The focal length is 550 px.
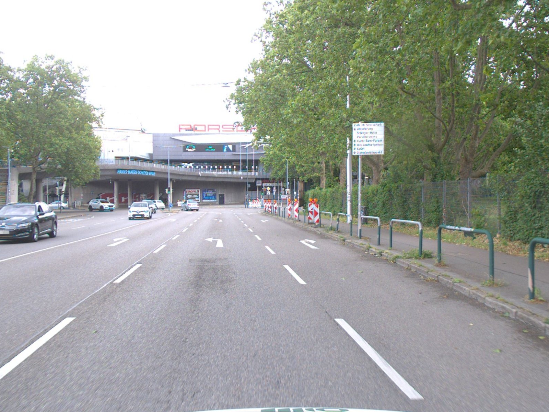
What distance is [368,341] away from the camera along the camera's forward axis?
20.2 feet

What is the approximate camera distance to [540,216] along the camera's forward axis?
51.1 ft

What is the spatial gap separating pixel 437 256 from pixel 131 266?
23.0 feet

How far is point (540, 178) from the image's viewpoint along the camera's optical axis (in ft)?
51.2

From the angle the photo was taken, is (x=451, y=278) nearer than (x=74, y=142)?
Yes

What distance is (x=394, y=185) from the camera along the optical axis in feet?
95.7

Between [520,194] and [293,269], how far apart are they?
27.5 ft

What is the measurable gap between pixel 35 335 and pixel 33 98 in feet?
185

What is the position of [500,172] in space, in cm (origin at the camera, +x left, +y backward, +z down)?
(-754, -1850, -107)

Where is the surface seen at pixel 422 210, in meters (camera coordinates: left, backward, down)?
(-6.99, -26.20, 0.21)

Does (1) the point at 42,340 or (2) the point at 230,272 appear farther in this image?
(2) the point at 230,272

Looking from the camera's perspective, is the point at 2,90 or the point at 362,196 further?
the point at 2,90

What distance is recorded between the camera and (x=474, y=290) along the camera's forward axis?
9.33 meters

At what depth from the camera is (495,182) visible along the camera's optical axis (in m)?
18.6

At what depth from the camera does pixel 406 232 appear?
78.4 ft

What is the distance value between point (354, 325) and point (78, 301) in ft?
13.5

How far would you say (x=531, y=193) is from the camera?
15820mm

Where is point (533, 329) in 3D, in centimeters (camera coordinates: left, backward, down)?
(-321, -686, 145)

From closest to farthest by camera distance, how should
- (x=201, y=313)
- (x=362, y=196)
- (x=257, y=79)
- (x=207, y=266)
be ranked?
(x=201, y=313) < (x=207, y=266) < (x=257, y=79) < (x=362, y=196)

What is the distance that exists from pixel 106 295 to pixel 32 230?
14050mm

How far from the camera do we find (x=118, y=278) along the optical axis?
1053 centimetres

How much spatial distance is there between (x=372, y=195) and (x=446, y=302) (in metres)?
25.7

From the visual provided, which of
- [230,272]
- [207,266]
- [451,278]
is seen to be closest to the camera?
[451,278]
